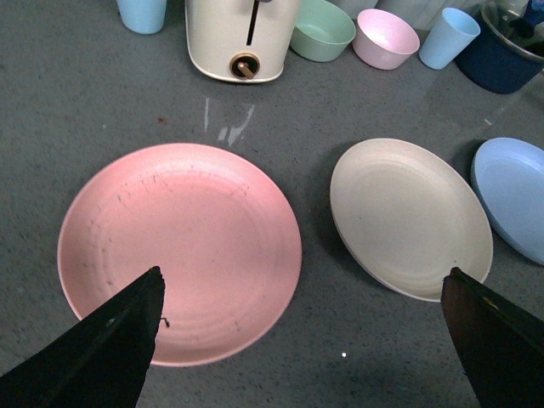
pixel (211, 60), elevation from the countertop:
3.8 cm.
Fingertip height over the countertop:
23.4 cm.
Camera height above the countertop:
32.7 cm.
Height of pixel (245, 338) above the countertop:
2.3 cm.
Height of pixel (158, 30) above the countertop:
0.0 cm.
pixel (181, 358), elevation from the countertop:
2.0 cm.
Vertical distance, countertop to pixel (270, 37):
8.4 cm.
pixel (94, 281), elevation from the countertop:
0.0 cm.
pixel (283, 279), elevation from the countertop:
1.8 cm.
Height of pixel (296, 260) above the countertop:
2.4 cm.
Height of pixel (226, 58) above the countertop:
4.7 cm.
